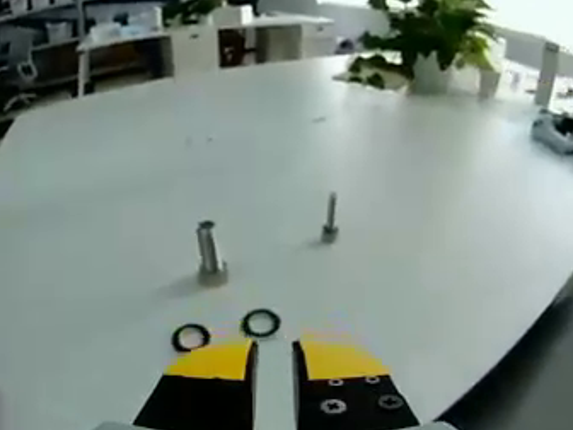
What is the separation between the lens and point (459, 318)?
319mm

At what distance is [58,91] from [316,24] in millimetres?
3316

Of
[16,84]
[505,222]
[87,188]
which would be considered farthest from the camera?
[16,84]

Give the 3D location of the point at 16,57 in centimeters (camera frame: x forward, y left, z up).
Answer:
(362.8, 377.6, 211.6)

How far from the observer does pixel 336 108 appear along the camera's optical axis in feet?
2.693

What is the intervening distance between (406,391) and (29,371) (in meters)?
0.334

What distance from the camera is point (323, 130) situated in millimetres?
698

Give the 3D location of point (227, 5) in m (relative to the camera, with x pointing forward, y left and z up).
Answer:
(3.185, 0.583, 2.107)

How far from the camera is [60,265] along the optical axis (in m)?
0.373

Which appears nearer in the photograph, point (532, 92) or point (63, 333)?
point (63, 333)

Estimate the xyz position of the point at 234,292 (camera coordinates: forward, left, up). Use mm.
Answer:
(356, 51, -79)

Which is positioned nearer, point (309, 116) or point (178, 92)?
point (309, 116)

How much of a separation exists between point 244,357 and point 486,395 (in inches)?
10.70

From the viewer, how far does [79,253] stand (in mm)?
392

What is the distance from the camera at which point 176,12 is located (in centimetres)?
300.3

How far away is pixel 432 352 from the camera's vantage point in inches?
11.40

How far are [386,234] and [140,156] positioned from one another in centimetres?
44.7

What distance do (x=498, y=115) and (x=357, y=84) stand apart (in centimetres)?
42.5

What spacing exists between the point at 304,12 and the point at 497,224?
463.9 centimetres

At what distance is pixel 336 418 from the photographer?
0.069 m

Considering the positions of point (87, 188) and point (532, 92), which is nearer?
point (87, 188)

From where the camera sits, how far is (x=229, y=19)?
2.879 metres

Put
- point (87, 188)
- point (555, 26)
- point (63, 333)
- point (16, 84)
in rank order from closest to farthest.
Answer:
point (63, 333) → point (87, 188) → point (555, 26) → point (16, 84)
